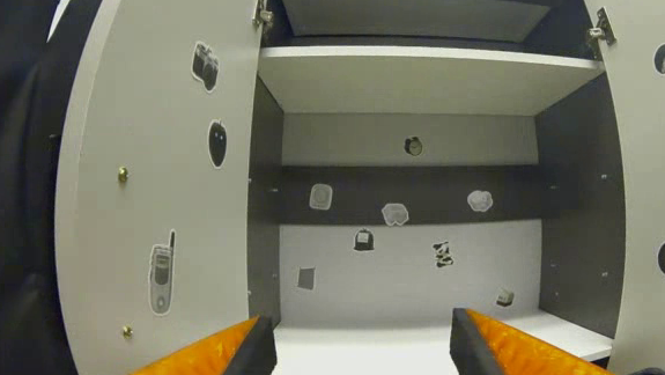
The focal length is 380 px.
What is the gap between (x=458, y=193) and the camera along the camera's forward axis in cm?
69.5

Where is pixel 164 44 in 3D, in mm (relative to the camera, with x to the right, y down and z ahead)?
(-113, -104, 210)

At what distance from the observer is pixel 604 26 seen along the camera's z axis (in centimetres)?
36.3

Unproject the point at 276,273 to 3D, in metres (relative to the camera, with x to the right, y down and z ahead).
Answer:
(-0.107, 0.188, 0.687)

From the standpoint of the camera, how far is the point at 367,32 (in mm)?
683

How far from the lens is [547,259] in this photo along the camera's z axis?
633 mm

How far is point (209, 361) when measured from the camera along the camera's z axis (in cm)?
11.3

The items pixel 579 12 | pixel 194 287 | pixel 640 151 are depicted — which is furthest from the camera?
pixel 579 12

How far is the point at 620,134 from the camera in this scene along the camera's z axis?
0.377 meters

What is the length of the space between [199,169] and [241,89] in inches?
5.58

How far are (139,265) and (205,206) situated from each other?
0.110 metres

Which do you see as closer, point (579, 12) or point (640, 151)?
point (640, 151)

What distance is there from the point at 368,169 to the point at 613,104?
45.8 centimetres

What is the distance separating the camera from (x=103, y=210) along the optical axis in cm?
16.4

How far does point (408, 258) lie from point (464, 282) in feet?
0.429

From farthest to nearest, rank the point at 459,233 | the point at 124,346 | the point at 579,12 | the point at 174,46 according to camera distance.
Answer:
the point at 459,233 > the point at 579,12 > the point at 174,46 > the point at 124,346

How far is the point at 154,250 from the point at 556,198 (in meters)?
0.652

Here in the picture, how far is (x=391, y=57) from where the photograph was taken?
1.392ft

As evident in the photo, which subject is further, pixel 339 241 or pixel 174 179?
pixel 339 241

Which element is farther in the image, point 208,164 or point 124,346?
point 208,164

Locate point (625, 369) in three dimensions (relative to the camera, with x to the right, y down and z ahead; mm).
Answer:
(373, 292, 315)

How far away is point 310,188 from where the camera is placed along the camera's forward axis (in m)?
0.719

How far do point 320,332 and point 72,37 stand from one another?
1.094 meters
